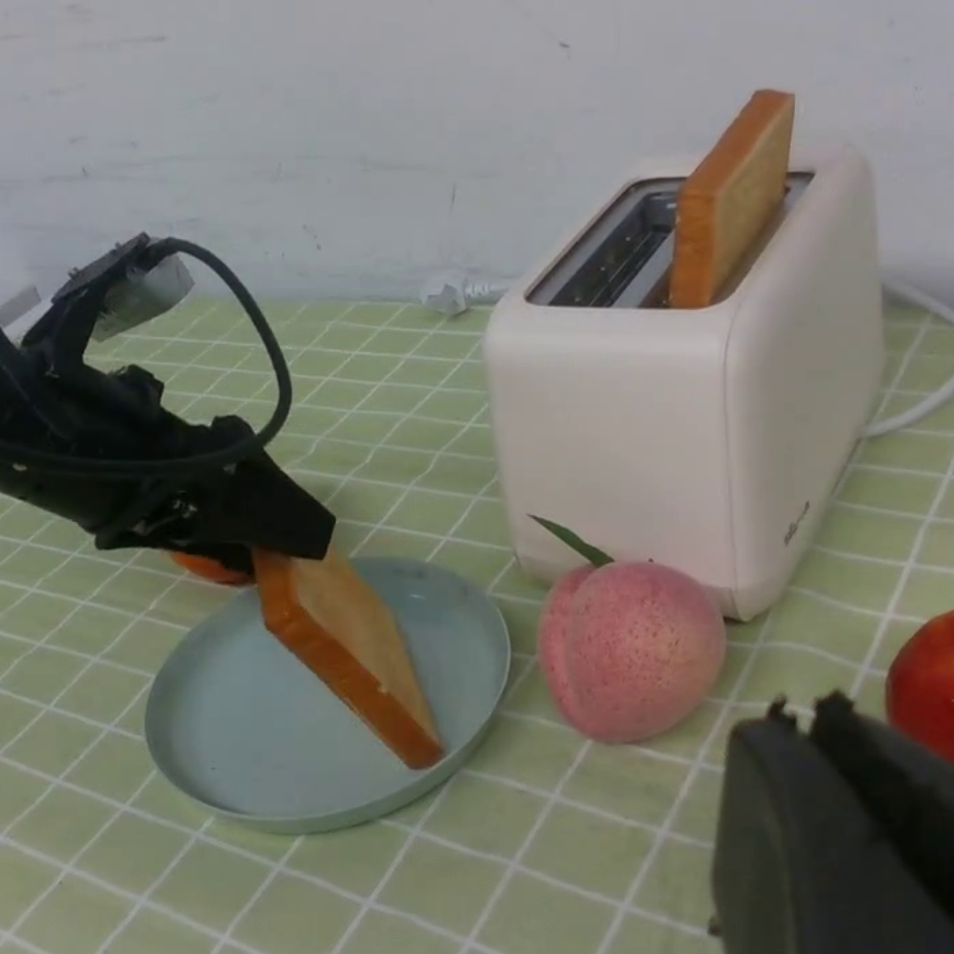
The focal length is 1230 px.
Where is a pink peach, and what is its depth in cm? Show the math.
Pixel: (629, 629)
Opposite edges: (538, 652), (725, 652)
Span in pixels = 725 - 538 = 187 px
Actual span ≈ 7.7 cm
Distance from the camera = focal length × actual span / span in pixels = 1230 × 7.7 / 187 = 50.6 cm
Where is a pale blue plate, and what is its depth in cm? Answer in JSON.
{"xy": [268, 752], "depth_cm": 59.8}
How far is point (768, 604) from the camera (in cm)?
57.3
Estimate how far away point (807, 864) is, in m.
0.088
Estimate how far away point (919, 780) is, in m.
0.096
